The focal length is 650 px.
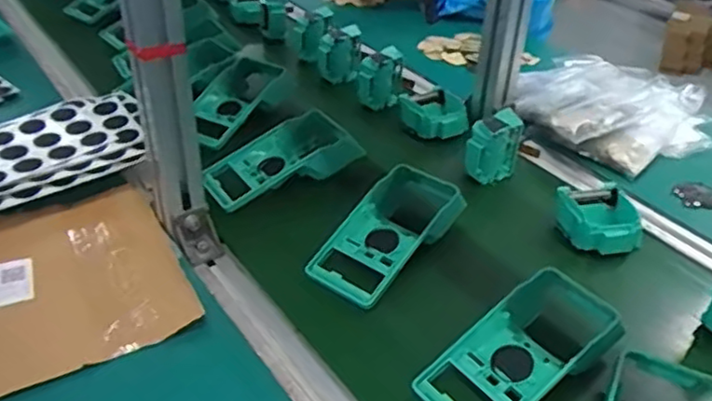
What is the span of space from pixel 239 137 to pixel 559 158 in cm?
40.5

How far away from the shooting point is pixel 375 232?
685mm

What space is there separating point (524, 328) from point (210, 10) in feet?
2.915

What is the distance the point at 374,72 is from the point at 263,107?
175 millimetres

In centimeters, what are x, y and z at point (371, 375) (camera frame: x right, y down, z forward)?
(1.8, 20.5, 76.6)

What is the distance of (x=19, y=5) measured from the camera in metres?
1.398

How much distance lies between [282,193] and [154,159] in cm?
15.0

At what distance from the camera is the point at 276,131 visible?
0.804m

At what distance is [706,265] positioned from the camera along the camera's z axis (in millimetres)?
708

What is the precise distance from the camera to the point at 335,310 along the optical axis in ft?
2.476

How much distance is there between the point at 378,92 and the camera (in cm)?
95.5

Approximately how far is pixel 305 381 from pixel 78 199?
0.346 meters

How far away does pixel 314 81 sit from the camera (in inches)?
40.45

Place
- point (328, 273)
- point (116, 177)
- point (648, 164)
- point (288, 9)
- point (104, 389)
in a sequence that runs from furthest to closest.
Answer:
point (288, 9)
point (648, 164)
point (116, 177)
point (328, 273)
point (104, 389)

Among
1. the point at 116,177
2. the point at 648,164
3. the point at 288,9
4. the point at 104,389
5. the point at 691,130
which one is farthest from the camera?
the point at 288,9

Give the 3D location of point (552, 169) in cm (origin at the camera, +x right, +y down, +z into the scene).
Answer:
(23.8, -3.8, 79.0)

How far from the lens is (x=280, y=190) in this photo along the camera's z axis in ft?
2.493

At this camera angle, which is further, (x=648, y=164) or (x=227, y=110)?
(x=227, y=110)

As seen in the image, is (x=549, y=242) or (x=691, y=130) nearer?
(x=549, y=242)

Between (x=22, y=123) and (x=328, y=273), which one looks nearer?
(x=328, y=273)

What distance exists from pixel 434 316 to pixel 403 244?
0.443ft

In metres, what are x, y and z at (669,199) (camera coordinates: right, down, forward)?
(0.380, -0.002, 0.790)

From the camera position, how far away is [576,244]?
2.319 ft
